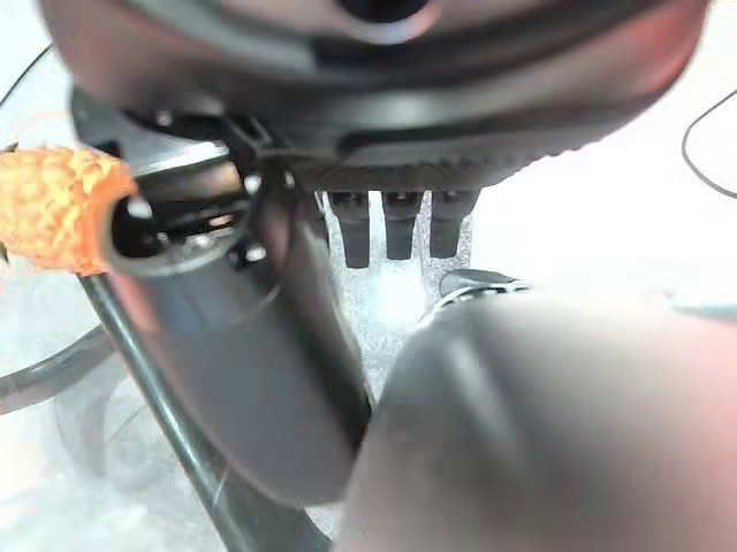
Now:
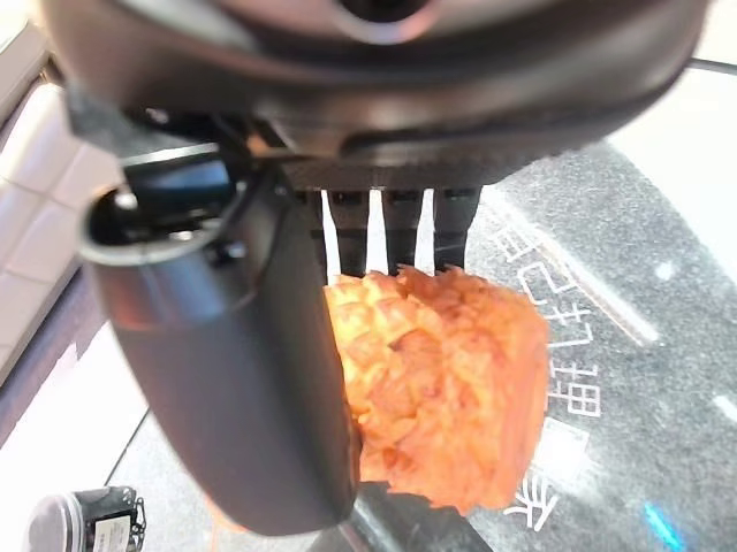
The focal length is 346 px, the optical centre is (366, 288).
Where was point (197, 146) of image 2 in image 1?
moved
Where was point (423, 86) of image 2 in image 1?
on the gripper
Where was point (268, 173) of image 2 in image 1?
on the gripper
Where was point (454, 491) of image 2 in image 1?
out of view
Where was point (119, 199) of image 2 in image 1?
on the gripper
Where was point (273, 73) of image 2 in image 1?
on the gripper
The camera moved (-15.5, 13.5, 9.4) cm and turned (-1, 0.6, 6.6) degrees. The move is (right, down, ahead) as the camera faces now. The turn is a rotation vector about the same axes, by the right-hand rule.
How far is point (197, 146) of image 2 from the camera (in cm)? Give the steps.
Same point in image 1: it moved, so can't triangulate
Depth: about 4.7 cm
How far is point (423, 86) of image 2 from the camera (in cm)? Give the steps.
Same point in image 1: it moves with the camera, so can't triangulate
Depth: about 4.3 cm
